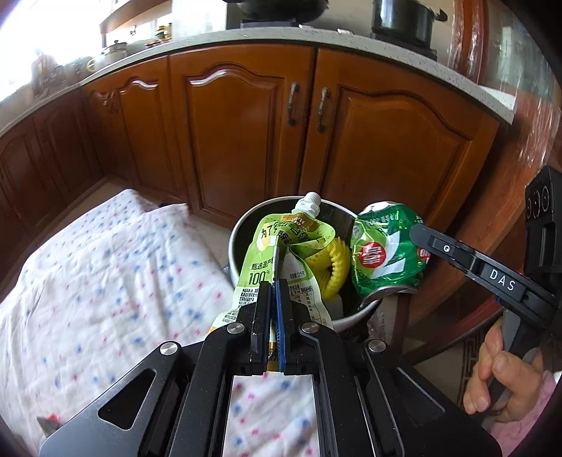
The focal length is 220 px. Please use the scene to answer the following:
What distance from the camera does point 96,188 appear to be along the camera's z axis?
1110 mm

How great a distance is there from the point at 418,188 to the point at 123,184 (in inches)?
55.75

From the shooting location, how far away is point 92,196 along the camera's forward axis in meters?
1.070

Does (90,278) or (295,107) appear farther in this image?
(295,107)

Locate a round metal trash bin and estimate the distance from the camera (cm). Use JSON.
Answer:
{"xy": [234, 239], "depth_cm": 24.9}

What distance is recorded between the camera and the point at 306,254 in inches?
6.02

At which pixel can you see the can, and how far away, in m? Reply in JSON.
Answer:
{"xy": [382, 253], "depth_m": 0.183}

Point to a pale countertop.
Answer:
[281,38]

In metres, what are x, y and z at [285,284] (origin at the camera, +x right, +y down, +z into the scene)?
(0.007, 0.027, 0.107)

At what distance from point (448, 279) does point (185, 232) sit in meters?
0.673

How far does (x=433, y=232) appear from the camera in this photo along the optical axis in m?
0.138

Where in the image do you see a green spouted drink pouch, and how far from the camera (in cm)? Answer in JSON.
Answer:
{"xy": [281, 246], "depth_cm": 14.5}

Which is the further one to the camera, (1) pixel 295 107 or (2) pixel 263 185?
(2) pixel 263 185

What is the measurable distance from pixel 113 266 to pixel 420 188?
62.6 centimetres

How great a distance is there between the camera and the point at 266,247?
0.144 metres

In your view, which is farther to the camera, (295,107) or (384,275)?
(295,107)

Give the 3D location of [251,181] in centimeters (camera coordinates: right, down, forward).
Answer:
(-5.8, -15.0, 65.1)

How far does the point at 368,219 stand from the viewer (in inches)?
7.85

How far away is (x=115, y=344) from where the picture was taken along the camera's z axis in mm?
169

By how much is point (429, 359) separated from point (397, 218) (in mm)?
695

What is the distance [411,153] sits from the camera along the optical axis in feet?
1.274
